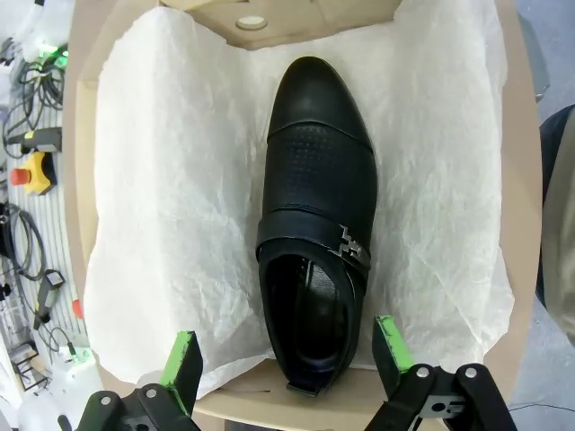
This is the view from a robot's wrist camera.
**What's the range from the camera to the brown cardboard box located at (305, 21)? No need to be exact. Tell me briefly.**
Depth: 25 cm.

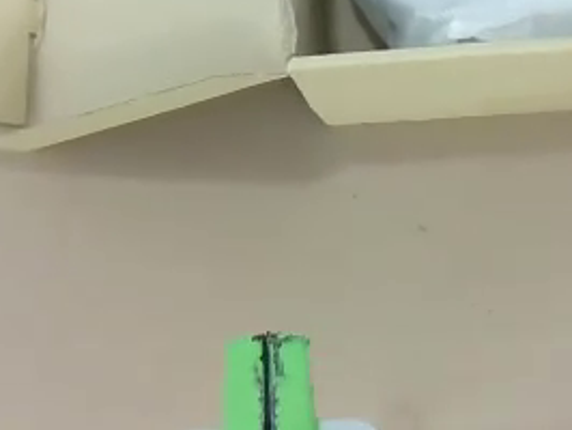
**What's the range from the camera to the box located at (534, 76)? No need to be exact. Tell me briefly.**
Depth: 31 cm.

